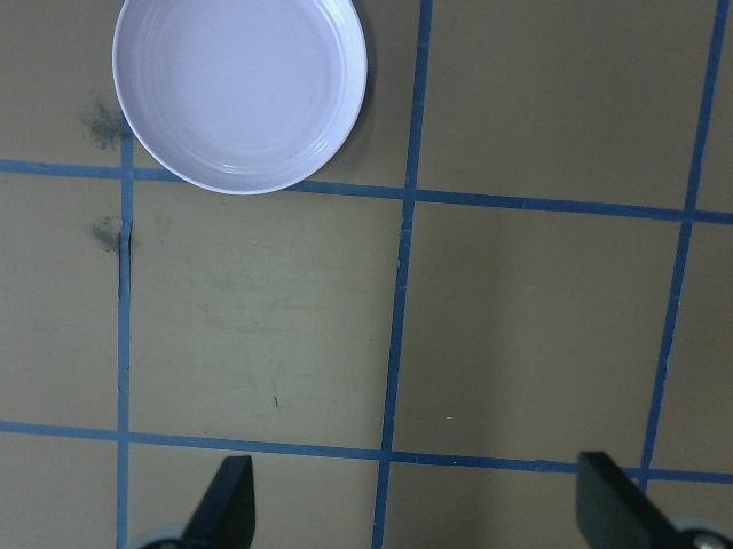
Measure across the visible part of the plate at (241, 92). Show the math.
Real span ≈ 19.1 cm
Edge pixels: (118, 97), (362, 97)
Span in pixels = 362 - 118 = 244 px
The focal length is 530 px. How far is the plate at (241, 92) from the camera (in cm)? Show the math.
Depth = focal length * real span / span in pixels = 530 * 19.1 / 244 = 41.5 cm
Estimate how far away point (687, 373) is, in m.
0.474
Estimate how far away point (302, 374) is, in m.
0.474
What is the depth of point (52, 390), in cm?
47.5
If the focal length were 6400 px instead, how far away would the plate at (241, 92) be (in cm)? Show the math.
Depth = focal length * real span / span in pixels = 6400 * 19.1 / 244 = 501.0 cm
